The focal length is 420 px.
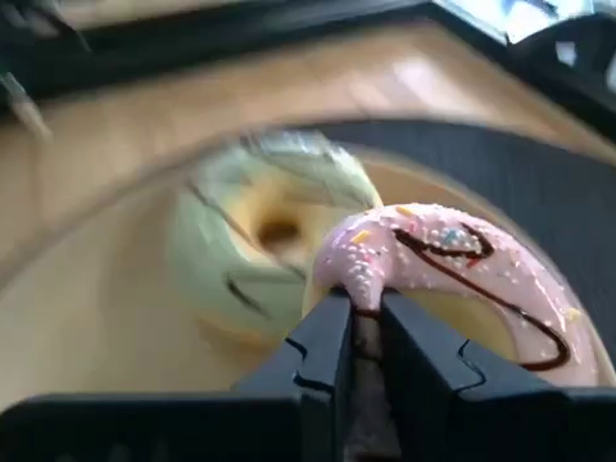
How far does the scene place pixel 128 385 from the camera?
5.75 inches

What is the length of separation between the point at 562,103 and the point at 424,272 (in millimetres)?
225

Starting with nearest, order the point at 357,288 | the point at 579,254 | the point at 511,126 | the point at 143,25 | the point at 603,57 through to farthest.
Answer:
the point at 357,288 < the point at 579,254 < the point at 511,126 < the point at 603,57 < the point at 143,25

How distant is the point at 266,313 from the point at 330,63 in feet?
0.761

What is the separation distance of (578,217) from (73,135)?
288mm

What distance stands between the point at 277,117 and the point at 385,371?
20.3 cm

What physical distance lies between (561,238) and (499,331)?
0.120 metres

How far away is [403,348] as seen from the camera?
0.261 ft

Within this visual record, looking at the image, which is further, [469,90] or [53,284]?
[469,90]

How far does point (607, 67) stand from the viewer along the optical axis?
0.272 metres

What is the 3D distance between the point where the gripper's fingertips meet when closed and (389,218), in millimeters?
23

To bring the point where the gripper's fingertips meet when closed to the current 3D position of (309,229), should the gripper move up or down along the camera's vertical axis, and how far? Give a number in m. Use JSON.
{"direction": "up", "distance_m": 0.020}

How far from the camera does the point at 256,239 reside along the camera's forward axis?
0.151 m

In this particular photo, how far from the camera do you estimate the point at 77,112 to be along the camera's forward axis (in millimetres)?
279

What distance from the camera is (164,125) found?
265 millimetres

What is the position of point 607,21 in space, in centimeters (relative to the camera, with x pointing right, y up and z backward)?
(19.4, 13.6, -25.7)

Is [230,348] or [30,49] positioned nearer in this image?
[230,348]

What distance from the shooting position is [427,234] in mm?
105

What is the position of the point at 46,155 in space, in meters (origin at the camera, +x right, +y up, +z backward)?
(-0.153, 0.044, -0.250)

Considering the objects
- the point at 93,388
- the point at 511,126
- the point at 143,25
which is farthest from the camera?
the point at 143,25

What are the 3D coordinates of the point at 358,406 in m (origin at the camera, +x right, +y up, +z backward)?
(0.011, -0.038, -0.089)

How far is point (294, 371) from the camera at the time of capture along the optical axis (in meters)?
0.063

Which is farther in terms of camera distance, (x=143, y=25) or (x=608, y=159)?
(x=143, y=25)

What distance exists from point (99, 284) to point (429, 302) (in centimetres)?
12.7

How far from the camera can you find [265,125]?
260 millimetres

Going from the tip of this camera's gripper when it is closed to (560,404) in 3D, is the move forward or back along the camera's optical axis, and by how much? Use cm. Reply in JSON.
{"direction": "back", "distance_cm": 7.3}

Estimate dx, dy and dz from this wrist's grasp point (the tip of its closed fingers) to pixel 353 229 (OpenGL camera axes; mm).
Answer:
(-4, 19, -1)
